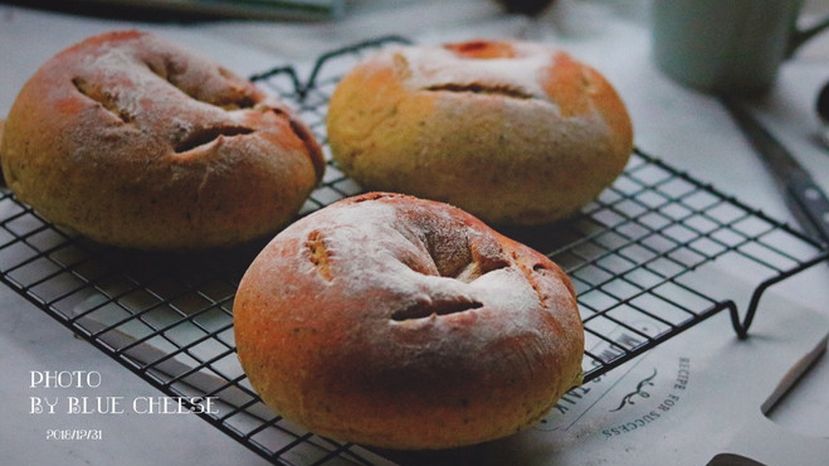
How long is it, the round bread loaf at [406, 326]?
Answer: close to 0.101m
